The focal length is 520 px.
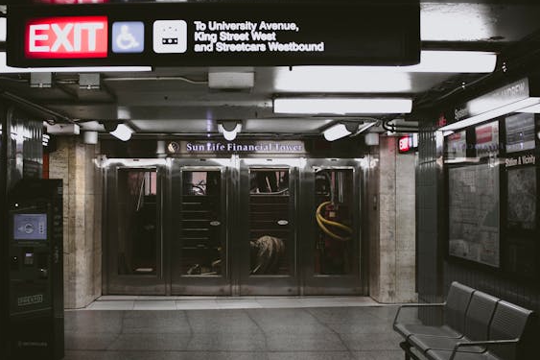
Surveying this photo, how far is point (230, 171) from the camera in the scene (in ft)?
31.5

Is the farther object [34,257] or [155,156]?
[155,156]

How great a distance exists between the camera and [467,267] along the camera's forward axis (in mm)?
5172

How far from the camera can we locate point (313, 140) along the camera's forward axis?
9.68m

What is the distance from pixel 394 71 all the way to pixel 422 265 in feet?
9.29

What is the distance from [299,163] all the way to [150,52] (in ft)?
22.4

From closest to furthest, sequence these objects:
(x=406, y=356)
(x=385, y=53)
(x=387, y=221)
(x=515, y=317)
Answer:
(x=385, y=53) → (x=515, y=317) → (x=406, y=356) → (x=387, y=221)

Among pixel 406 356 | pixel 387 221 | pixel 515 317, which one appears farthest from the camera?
pixel 387 221

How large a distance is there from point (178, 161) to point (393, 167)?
3.83 meters

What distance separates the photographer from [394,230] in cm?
913

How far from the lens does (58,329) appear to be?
18.2 feet

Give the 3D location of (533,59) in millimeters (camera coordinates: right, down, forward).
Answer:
(1884, -864, 3874)

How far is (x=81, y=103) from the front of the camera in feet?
19.7

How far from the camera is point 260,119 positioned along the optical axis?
7638 millimetres

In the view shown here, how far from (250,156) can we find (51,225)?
4590 mm

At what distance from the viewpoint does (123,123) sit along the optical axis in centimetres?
769

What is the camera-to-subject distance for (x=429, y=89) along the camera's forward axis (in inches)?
222

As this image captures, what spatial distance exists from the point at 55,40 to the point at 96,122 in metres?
4.68

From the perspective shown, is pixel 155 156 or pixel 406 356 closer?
pixel 406 356

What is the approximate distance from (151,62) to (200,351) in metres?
3.95

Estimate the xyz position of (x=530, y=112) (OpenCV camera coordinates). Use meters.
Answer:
(1.98, -0.51, 4.10)

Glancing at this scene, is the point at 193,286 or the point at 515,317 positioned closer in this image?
the point at 515,317

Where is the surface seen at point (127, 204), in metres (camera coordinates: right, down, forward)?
(-2.68, 0.47, 9.66)
